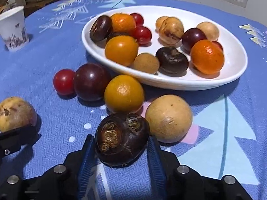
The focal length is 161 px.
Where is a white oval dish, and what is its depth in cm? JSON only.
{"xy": [235, 74], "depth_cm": 14.2}
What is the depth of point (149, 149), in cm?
11.8
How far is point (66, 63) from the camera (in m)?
0.23
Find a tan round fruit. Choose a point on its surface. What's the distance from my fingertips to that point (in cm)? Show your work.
Where the fingertips would meet: at (122, 143), depth ≈ 12.9 cm
Tan round fruit: at (169, 118), depth ≈ 12.2 cm
Ahead = object depth − fingertip depth = 12.2 − 12.9 = -0.7 cm
Right of the fingertips ≈ 3.6 cm
Down from the fingertips ≈ -2.1 cm
Total distance = √(ahead² + right² + down²) = √((-0.7)² + 3.6² + (-2.1)²) = 4.2 cm
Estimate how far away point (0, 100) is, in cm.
18.2
